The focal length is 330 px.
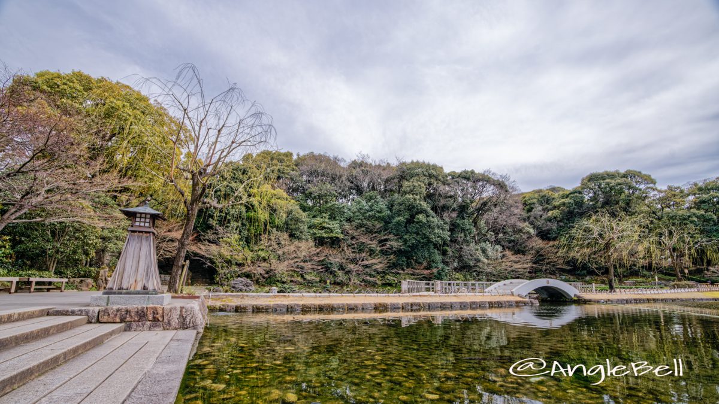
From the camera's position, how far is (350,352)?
17.3 ft

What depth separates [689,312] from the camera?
12961 millimetres

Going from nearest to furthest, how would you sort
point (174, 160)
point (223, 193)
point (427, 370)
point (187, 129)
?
point (427, 370) → point (174, 160) → point (187, 129) → point (223, 193)

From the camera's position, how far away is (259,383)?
3572mm

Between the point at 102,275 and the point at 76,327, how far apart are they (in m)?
9.47

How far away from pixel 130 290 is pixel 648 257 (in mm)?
33351

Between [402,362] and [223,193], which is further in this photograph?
[223,193]

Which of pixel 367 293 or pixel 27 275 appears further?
pixel 367 293

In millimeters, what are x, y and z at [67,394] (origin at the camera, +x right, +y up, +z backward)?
(-1900, -1251, -2127)

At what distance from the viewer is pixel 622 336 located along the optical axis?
752 centimetres

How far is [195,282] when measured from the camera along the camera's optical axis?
57.6 feet

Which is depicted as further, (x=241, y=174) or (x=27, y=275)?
(x=241, y=174)

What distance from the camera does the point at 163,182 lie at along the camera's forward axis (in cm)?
1168

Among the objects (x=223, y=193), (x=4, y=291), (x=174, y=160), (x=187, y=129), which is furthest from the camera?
(x=223, y=193)

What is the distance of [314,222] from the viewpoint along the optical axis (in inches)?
764

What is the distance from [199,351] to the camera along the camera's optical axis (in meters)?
4.83

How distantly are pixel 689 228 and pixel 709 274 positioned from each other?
4.59m

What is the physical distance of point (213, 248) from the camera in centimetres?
1482

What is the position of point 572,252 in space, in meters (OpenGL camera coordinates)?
(15.64, -3.74, -24.02)

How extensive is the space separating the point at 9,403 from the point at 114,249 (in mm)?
11924

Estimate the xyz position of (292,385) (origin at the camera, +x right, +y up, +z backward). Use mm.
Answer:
(-735, -2006, -3566)

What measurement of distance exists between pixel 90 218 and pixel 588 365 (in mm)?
12756

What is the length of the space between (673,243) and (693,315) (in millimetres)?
17366
